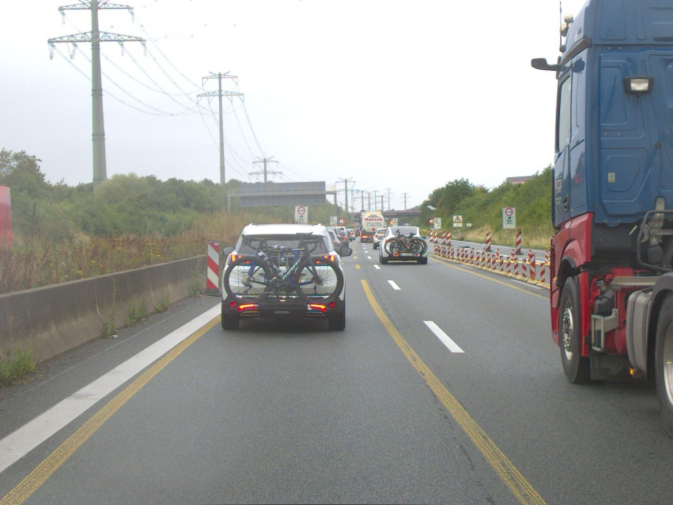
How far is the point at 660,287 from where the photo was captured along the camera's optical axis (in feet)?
41.0

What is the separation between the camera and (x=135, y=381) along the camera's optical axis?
46.2ft

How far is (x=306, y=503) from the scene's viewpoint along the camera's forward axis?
26.1 feet

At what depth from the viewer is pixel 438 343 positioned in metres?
19.2

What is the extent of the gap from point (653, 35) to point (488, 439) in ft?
13.9

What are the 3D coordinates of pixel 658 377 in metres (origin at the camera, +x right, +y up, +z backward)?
(2.46, -0.95, -11.06)

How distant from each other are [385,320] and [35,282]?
8.40 metres

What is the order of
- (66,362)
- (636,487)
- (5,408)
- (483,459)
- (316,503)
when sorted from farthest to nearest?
(66,362) → (5,408) → (483,459) → (636,487) → (316,503)

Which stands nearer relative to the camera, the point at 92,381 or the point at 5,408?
the point at 5,408

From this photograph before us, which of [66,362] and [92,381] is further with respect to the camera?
[66,362]

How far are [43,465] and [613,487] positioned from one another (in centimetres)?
357

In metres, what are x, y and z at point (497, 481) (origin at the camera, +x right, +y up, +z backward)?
(0.98, -1.38, -8.79)

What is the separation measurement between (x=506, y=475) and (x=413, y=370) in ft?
21.6

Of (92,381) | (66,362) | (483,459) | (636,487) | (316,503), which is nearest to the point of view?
(316,503)

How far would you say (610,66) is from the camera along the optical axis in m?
12.6

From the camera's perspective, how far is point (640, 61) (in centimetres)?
1265

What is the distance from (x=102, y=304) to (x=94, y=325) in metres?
1.07

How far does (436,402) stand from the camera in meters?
12.6

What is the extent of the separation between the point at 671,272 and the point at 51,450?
5.77 meters

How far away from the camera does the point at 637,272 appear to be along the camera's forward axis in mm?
12924

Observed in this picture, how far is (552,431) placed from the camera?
35.8 ft

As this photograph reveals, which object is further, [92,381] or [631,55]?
[92,381]

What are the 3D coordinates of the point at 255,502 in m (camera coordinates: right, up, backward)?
(-0.45, -1.39, -8.08)
